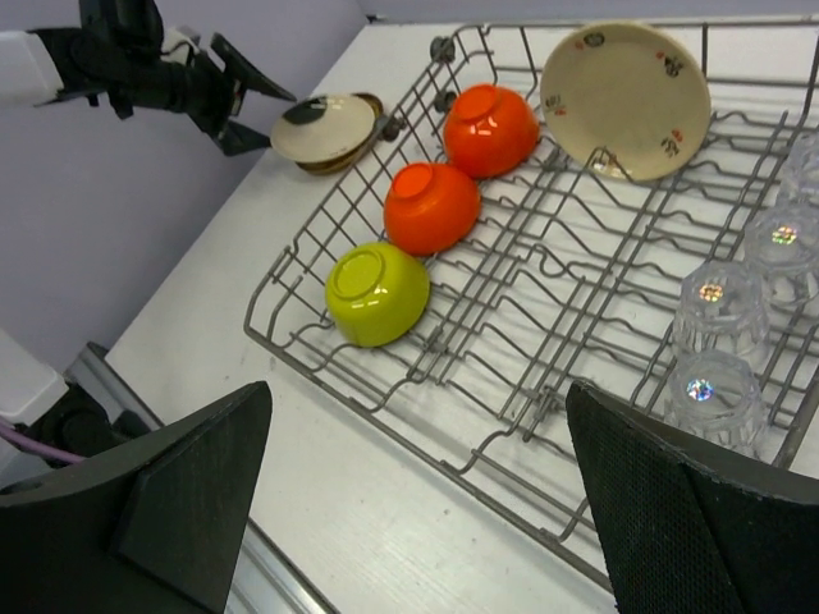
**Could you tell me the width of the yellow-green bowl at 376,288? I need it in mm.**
102

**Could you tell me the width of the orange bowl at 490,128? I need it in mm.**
101

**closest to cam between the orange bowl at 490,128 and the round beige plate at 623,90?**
round beige plate

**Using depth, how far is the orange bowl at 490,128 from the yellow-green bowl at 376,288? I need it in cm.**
21.0

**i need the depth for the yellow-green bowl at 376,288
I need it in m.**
0.483

